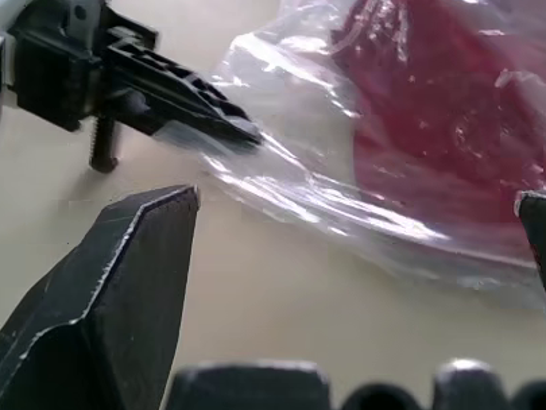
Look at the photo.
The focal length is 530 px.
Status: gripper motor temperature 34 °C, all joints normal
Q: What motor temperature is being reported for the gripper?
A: 34 °C
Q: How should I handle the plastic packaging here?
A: Grip a loose edge gently and lift slowly so the thin film doesn't tear.
Q: For this image, determine the depth of pixel (322, 61). (Unit: inches)
A: 11.4
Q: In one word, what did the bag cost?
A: Unknown
Q: Seen from the camera, which is farther off, the point near (490, 99) or pixel (109, 371)?
A: point near (490, 99)
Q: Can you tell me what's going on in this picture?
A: A black gripper at the upper left is touching the edge of a clear plastic bag with something dark red inside, on a pale surface, with more dark gripper parts in the foreground.
